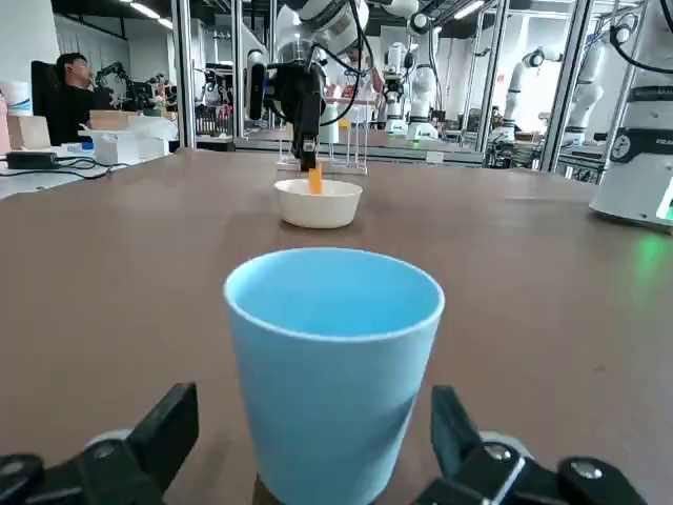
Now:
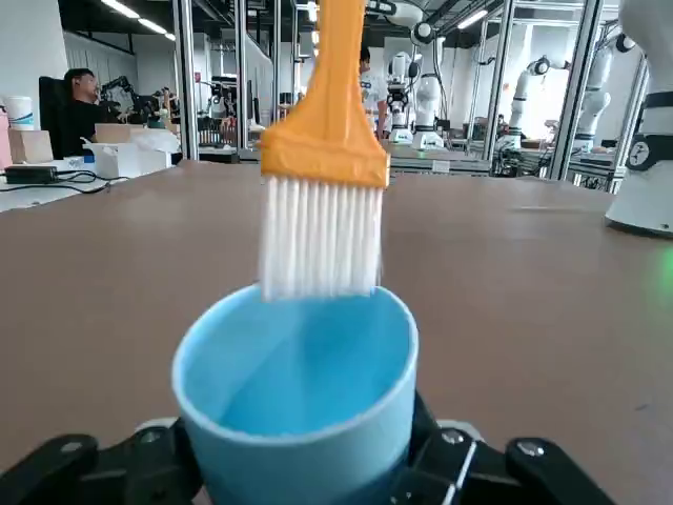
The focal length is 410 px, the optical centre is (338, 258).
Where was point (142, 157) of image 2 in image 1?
[140, 144]
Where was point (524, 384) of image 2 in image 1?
[503, 352]
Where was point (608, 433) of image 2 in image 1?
[573, 391]
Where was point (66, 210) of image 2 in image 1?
[71, 195]
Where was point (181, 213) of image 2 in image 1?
[182, 199]
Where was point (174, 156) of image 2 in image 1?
[171, 143]
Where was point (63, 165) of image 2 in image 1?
[62, 151]
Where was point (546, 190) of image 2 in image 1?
[536, 182]
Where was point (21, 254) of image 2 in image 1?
[34, 235]
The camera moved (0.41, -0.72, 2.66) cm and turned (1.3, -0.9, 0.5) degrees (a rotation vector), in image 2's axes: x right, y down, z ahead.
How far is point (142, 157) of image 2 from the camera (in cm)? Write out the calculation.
Match in image 1: (140, 144)
Lens distortion: small
With the camera's turn undone = (140, 144) rotated by (-1.3, 0.9, -0.5) degrees = (148, 156)
Parallax in x = 148 − 142 = 6 px, too small to triangulate
Depth by eye ≈ 104.1 cm
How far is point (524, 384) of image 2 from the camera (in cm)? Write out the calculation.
Match in image 1: (503, 352)
Lens distortion: small
With the camera's turn undone = (503, 352) rotated by (-1.3, 0.9, -0.5) degrees = (512, 361)
Parallax in y = 361 − 384 = -23 px
Pixels from centre = 361 − 258 = 103 px
Depth = (focal length × move down − pixels from centre × move ahead) ÷ parallax = (410 × (-0.72) − 103 × 2.66) ÷ (-23) = (-295.2 − 273.98) ÷ (-23) = -569.18 ÷ (-23) = 24.7 cm
